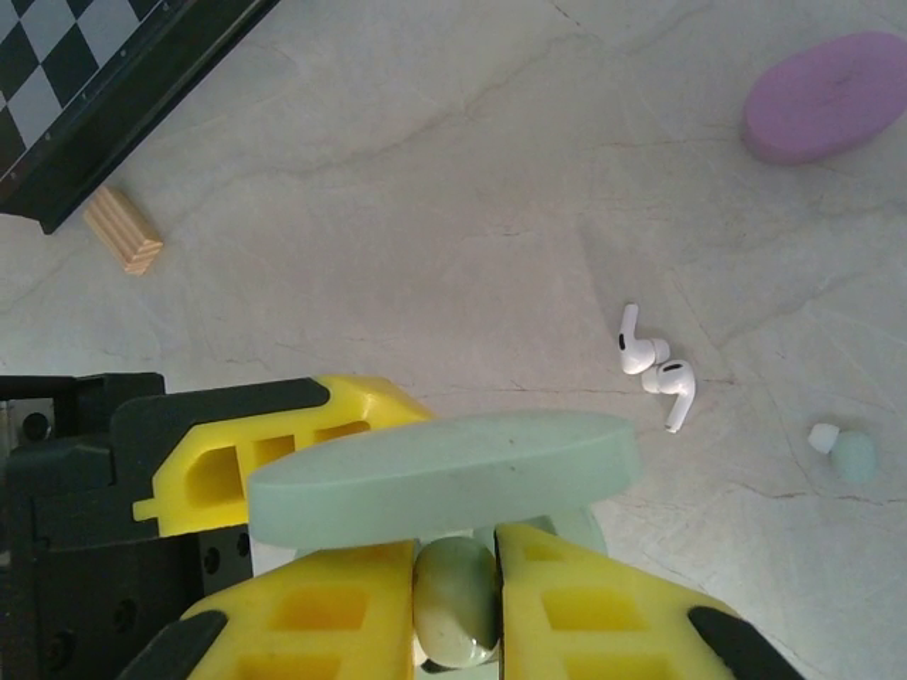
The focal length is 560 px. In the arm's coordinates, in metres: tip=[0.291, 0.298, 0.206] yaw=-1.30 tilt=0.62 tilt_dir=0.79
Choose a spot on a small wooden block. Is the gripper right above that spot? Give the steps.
Small wooden block: at (115, 220)
Where the gripper would land: (455, 551)
Gap right in the picture ≈ -0.304 m
Gap up in the picture ≈ 0.142 m
Picture right, in the arm's axes = (cos(yaw), sin(yaw)) = (cos(-1.30), sin(-1.30)) = (0.267, -0.964)
Picture up, in the arm's axes = (-sin(yaw), cos(yaw)) = (0.964, 0.267)
Move = gap right · picture right + gap up · picture up = -0.304 · (0.267, -0.964) + 0.142 · (0.964, 0.267) = (0.056, 0.331) m
New position = tip + move = (0.291, 0.298) + (0.056, 0.331) = (0.347, 0.629) m
Length of the move = √(0.056² + 0.331²) = 0.336 m
Lined up (within 0.02 m)? 0.336 ≥ 0.02, so no
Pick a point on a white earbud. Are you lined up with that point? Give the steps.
White earbud: at (672, 378)
Where the gripper would land: (455, 551)
Gap right in the picture ≈ 0.039 m
Gap up in the picture ≈ 0.029 m
Picture right, in the arm's axes = (cos(yaw), sin(yaw)) = (cos(-1.30), sin(-1.30)) = (0.267, -0.964)
Picture up, in the arm's axes = (-sin(yaw), cos(yaw)) = (0.964, 0.267)
Move = gap right · picture right + gap up · picture up = 0.039 · (0.267, -0.964) + 0.029 · (0.964, 0.267) = (0.038, -0.030) m
New position = tip + move = (0.291, 0.298) + (0.038, -0.030) = (0.329, 0.268) m
Length of the move = √(0.038² + (-0.030)²) = 0.048 m
Lined up (within 0.02 m)? 0.048 ≥ 0.02, so no
